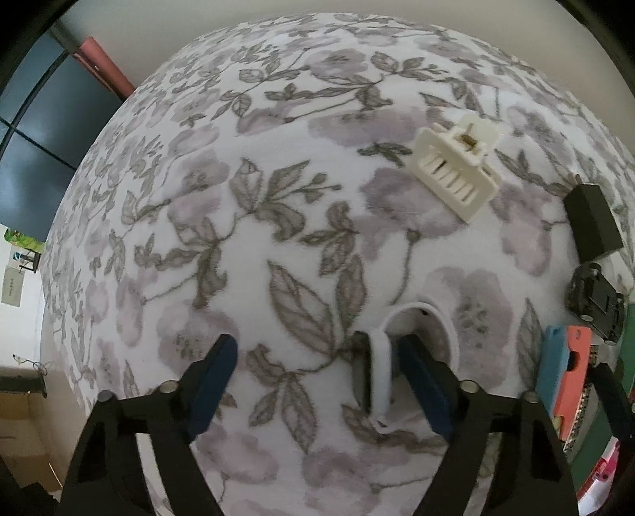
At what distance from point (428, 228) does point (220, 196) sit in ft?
0.464

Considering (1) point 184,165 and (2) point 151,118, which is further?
(2) point 151,118

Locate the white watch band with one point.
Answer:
(380, 374)

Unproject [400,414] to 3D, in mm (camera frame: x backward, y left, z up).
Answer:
(-108, -45, -75)

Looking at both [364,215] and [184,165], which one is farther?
[184,165]

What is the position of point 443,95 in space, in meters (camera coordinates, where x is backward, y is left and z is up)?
(-0.144, -0.108, 0.150)

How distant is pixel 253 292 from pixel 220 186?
3.37 inches

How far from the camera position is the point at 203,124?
19.7 centimetres

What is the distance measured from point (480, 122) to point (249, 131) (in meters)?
0.173

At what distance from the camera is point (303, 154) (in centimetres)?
15.2

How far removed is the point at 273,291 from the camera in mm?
137

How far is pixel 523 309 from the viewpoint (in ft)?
0.339

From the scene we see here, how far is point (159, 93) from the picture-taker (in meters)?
0.267

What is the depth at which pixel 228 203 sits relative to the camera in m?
0.158

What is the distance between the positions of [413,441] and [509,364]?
7.0cm

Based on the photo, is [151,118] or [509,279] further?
[151,118]

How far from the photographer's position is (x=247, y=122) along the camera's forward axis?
0.588 ft

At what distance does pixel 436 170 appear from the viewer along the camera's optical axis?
5.25 inches
